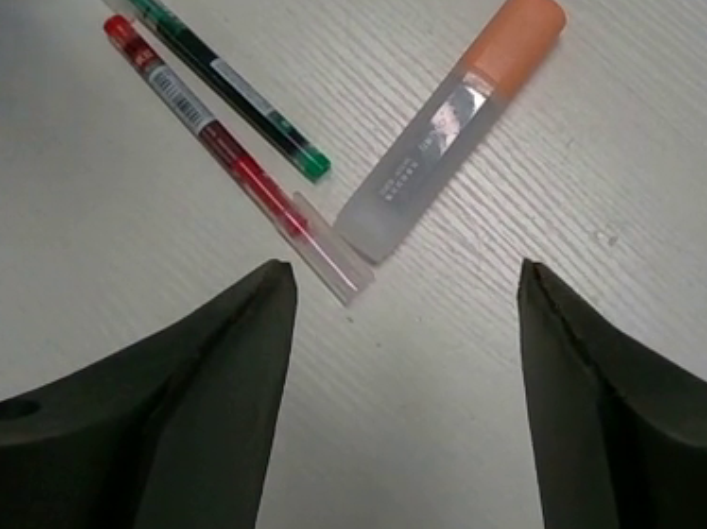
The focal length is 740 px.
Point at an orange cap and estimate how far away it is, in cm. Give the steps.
Position in the image: (515, 44)
Endpoints: (491, 21), (542, 61)
Span in pixels = √((542 - 491)² + (61 - 21)²) = 65 px
Physical span ≈ 2.4 cm
Depth = focal length · physical span / span in pixels = 740 · 2.4 / 65 = 27.3 cm
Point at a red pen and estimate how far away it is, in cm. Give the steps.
Position in the image: (333, 261)
Endpoints: (106, 24), (361, 290)
Span in pixels = √((361 - 106)² + (290 - 24)²) = 368 px
Physical span ≈ 14.1 cm
Depth = focal length · physical span / span in pixels = 740 · 14.1 / 368 = 28.4 cm
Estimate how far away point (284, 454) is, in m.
0.26
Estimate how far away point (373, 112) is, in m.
0.28
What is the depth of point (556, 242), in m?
0.28
